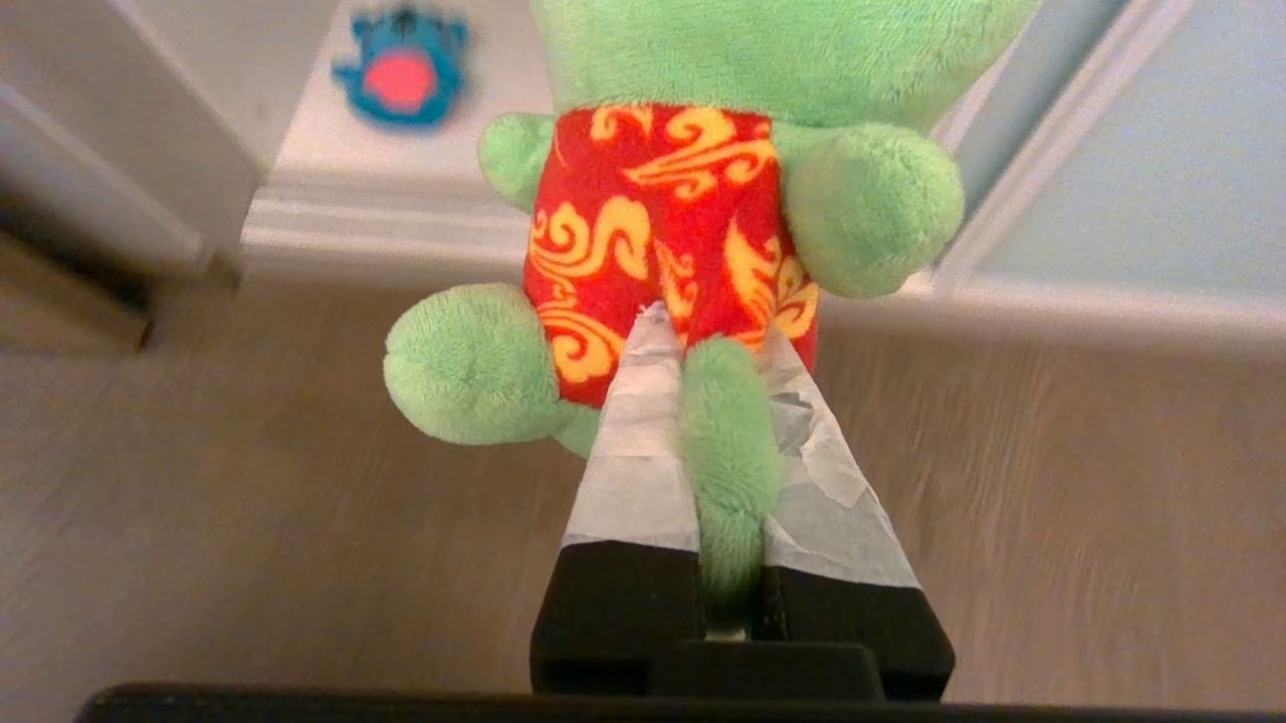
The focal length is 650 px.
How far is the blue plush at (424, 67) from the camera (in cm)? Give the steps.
Physical span ~ 12.4 cm
Endpoints: (357, 59), (462, 73)
Apparent span = sqrt((462 - 357)**2 + (73 - 59)**2) = 106 px
Distance from the camera = focal length * physical span / apparent span = 650 * 12.4 / 106 = 76.0 cm
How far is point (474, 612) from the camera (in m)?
0.685
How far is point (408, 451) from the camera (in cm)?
74.9
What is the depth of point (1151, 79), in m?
0.438
